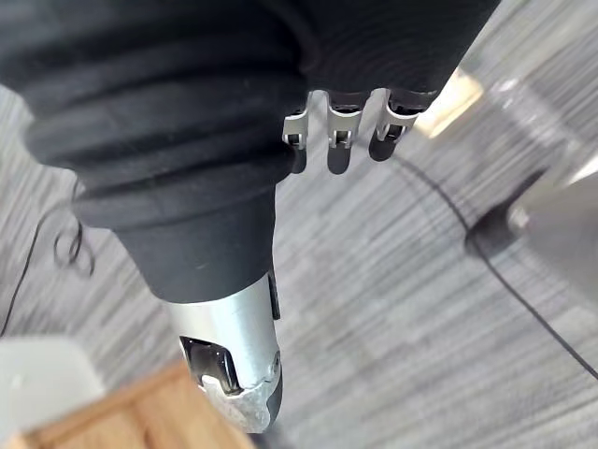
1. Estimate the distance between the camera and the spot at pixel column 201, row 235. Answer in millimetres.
The camera is 63 mm from the spot at pixel column 201, row 235.
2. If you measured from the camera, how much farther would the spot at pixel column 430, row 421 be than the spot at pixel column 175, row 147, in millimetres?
It's 506 mm deeper.
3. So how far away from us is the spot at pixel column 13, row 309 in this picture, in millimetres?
I'd say 1254 mm.
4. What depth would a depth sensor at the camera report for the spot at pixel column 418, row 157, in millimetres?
The spot at pixel column 418, row 157 sits about 566 mm away.
